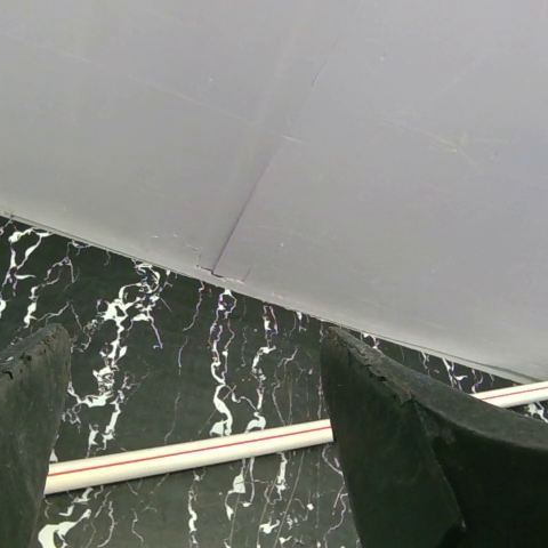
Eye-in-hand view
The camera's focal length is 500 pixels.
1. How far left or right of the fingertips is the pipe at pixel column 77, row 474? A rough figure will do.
Left by 109 millimeters
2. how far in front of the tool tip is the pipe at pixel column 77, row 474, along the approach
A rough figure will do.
Approx. 66 millimeters
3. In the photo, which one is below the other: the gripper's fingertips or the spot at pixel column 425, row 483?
The spot at pixel column 425, row 483
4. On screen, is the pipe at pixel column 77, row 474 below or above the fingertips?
Below
